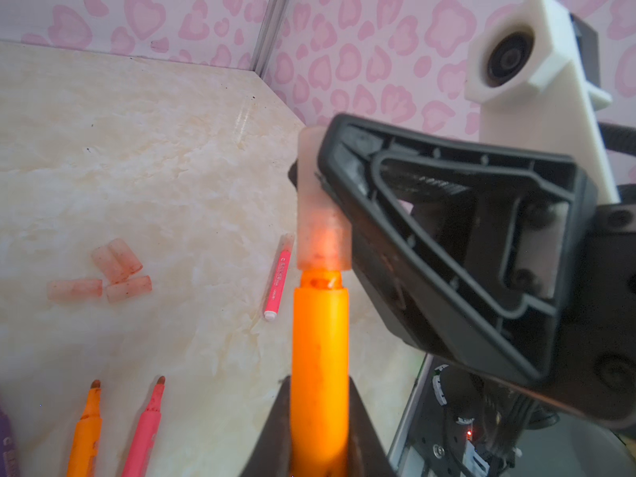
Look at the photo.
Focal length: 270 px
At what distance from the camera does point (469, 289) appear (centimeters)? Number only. 7.3
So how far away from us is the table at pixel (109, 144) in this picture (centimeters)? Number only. 35.5
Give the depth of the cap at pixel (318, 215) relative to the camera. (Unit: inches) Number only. 2.8
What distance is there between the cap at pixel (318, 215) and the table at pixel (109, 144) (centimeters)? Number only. 41.3
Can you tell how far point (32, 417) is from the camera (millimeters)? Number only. 189
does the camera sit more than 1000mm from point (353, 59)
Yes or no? no
